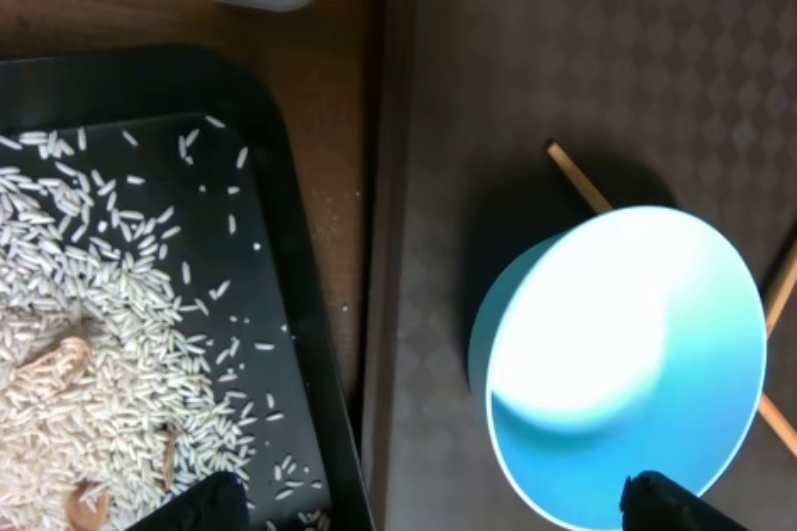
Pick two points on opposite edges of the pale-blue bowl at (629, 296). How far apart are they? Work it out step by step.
Physical size ≈ 11.6 cm
Edges: (488, 431), (760, 303)
Size in pixels = √((760 - 488)² + (431 - 303)²) = 301 px
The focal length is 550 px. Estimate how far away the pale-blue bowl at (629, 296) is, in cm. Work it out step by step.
Distance = focal length × physical size / size in pixels = 550 × 11.6 / 301 = 21.2 cm
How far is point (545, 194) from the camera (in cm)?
22.6
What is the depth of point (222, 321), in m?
0.19
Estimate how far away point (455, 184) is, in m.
0.21
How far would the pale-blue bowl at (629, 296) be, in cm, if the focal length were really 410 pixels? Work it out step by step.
Distance = focal length × physical size / size in pixels = 410 × 11.6 / 301 = 15.8 cm
